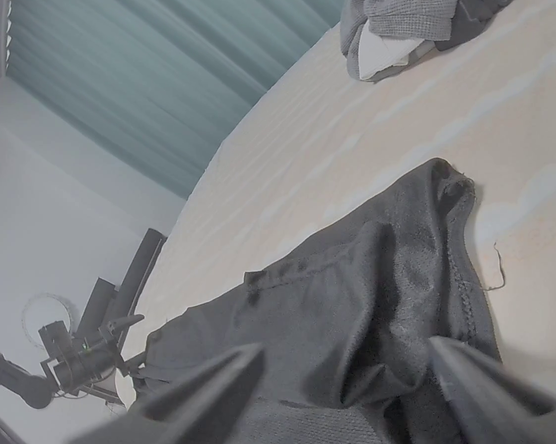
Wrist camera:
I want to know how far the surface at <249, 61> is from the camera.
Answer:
Estimated at 1463 mm.
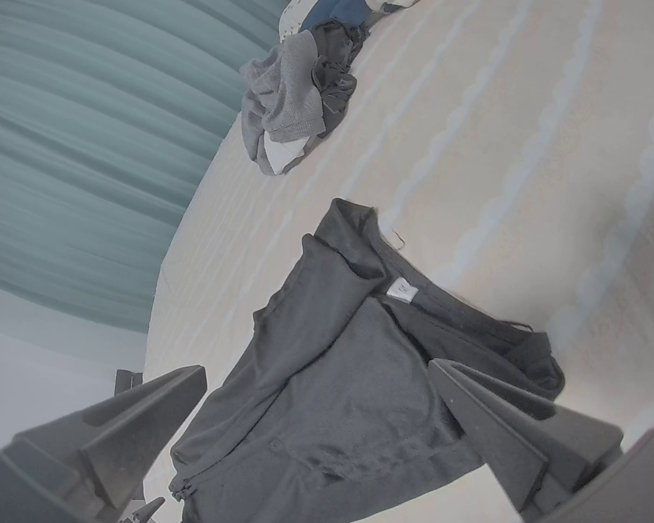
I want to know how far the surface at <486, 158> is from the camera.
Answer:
Estimated at 154 mm.
